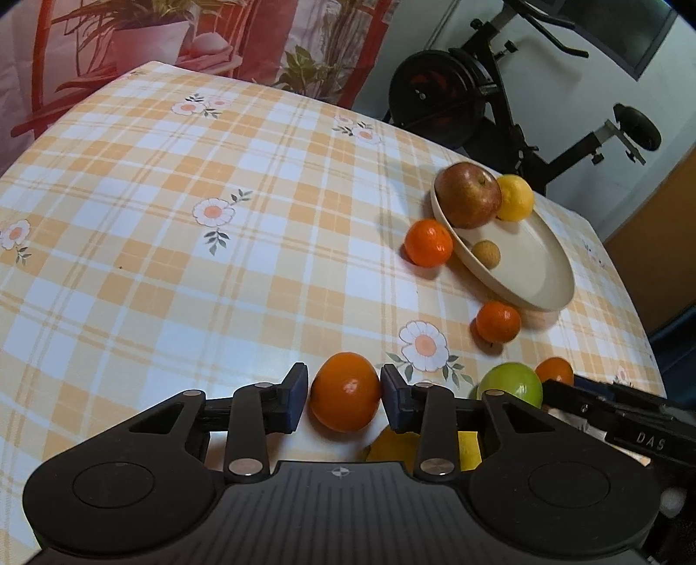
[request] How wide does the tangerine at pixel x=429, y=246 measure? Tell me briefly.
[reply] It measures about 0.039m.
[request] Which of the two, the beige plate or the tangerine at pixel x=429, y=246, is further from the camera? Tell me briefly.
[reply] The beige plate.
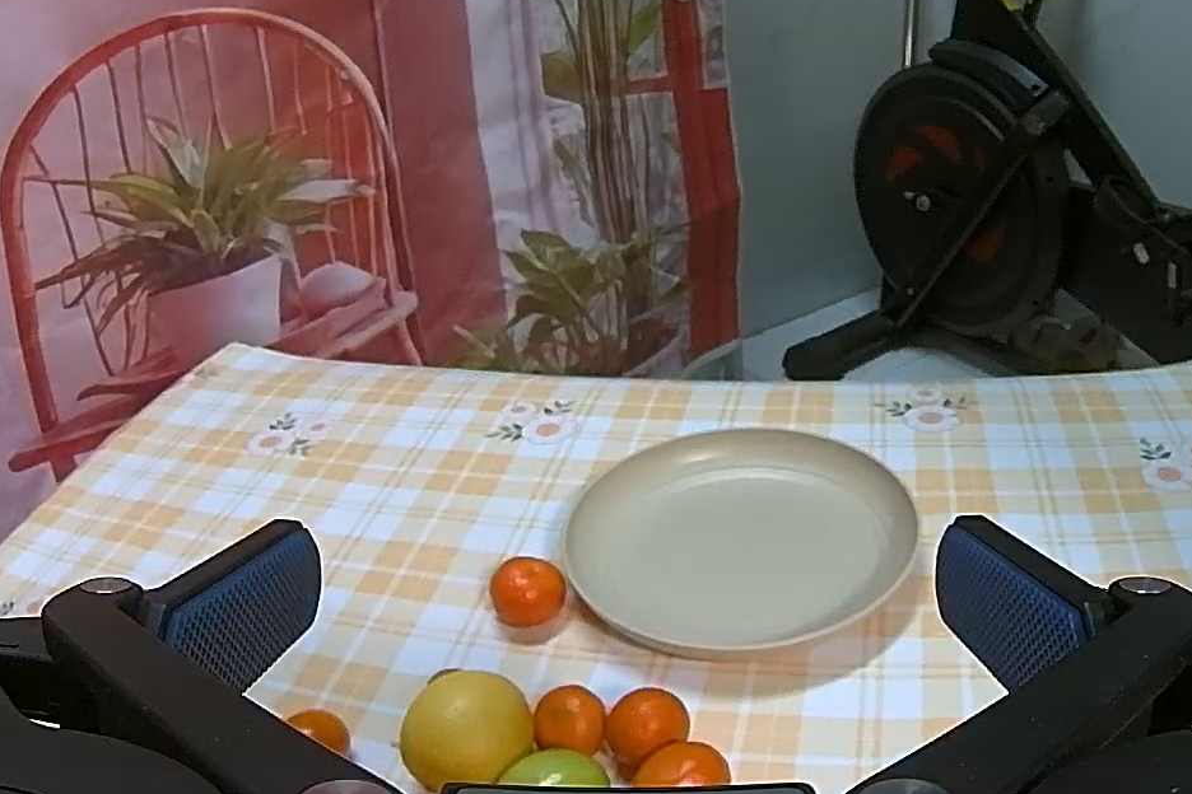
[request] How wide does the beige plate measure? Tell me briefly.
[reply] It measures about 0.196m.
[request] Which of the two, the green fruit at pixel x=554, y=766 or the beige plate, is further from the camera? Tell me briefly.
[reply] The beige plate.
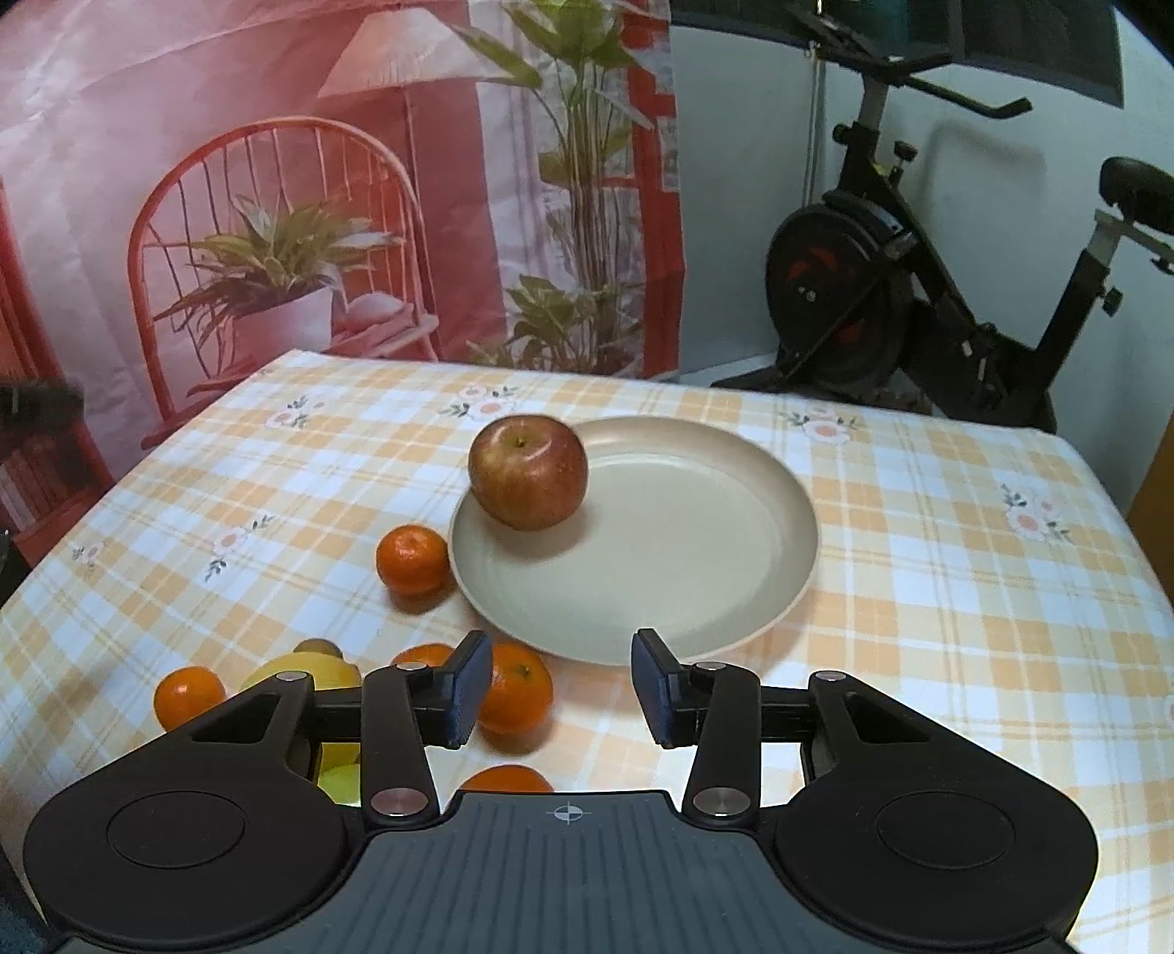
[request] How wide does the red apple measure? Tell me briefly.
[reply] It measures about 0.063m.
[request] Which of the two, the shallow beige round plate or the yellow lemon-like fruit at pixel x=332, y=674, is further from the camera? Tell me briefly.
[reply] The shallow beige round plate.
